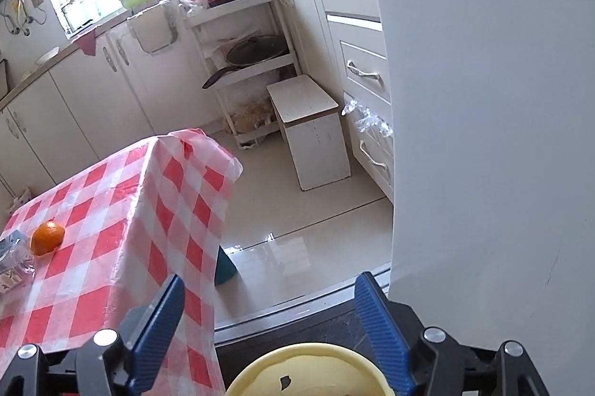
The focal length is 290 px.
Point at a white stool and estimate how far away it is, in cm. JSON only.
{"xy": [306, 110], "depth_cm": 81.5}
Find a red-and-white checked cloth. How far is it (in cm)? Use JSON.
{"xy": [141, 215], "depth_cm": 36.9}
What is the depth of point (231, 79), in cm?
106.2
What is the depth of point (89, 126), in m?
1.267
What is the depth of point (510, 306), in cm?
14.6
